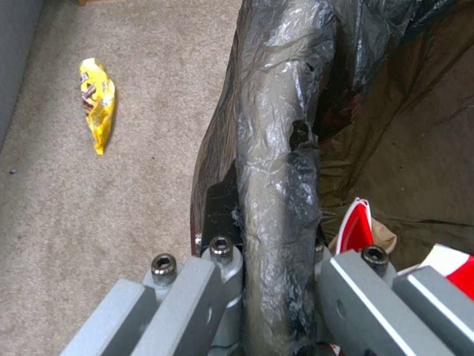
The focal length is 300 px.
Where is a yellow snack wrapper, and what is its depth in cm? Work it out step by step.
Pixel: (98, 104)
Edges: (84, 107), (115, 104)
Apparent size = √((115 - 84)² + (107 - 104)²) = 31 px
Real size ≈ 7.0 cm
Distance = focal length × real size / apparent size = 300 × 7.0 / 31 = 67.7 cm
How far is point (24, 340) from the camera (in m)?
0.453
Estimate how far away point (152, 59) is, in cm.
73.0
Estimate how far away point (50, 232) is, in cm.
53.3
